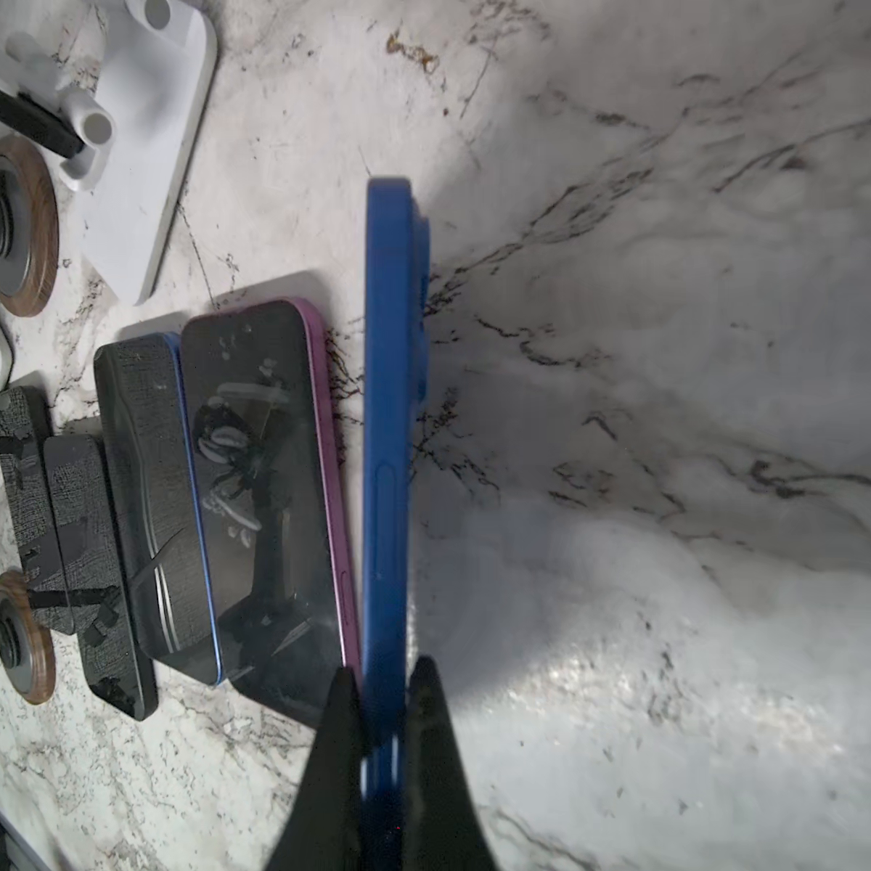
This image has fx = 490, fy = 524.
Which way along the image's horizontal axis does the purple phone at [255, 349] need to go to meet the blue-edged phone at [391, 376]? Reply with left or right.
Right.
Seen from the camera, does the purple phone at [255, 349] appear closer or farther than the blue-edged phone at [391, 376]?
Farther.
